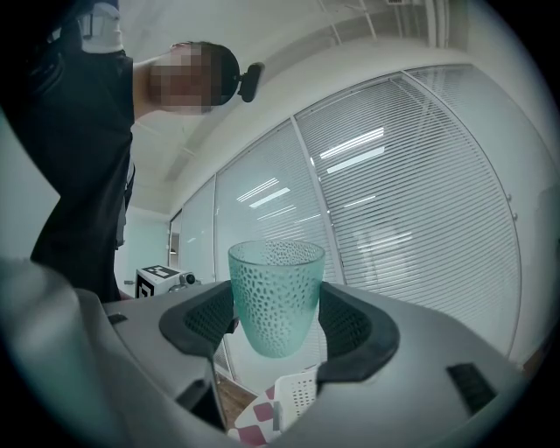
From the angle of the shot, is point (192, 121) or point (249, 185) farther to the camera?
point (192, 121)

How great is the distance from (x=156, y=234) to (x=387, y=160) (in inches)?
150.32

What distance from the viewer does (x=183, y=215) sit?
203.4 centimetres

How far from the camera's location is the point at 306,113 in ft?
3.031

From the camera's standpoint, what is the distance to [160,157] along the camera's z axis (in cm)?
211.9

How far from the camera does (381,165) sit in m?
0.574

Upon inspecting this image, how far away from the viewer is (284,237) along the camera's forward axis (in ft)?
2.767

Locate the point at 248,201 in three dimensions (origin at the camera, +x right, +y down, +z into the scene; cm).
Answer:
(-25.6, -16.1, 110.2)

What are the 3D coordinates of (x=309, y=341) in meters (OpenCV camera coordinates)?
(0.185, 0.718, 0.610)

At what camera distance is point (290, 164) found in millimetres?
919

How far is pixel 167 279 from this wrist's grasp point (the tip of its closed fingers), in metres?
0.175

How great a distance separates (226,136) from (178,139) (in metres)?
1.243

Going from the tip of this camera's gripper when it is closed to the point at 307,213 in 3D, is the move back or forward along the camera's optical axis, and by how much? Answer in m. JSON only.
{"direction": "forward", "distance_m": 0.674}

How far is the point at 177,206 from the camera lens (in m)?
2.330

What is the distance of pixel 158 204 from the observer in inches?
98.46

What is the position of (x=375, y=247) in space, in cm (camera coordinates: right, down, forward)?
(46.6, 12.7, 54.1)

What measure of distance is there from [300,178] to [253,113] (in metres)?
1.253

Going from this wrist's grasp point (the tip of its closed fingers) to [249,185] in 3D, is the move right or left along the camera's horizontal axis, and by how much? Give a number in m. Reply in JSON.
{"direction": "left", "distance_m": 0.243}

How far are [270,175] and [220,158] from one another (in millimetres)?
982

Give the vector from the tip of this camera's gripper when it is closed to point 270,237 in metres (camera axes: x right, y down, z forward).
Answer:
(-0.044, 0.065, 0.798)

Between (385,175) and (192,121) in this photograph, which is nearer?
(385,175)

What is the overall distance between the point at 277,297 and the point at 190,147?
3094mm

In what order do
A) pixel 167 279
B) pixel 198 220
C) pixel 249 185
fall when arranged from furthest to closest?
pixel 198 220
pixel 249 185
pixel 167 279

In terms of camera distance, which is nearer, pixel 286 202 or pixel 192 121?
pixel 286 202

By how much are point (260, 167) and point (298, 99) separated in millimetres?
778

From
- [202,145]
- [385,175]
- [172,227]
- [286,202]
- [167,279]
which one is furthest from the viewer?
[172,227]

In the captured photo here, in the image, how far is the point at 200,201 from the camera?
1667mm
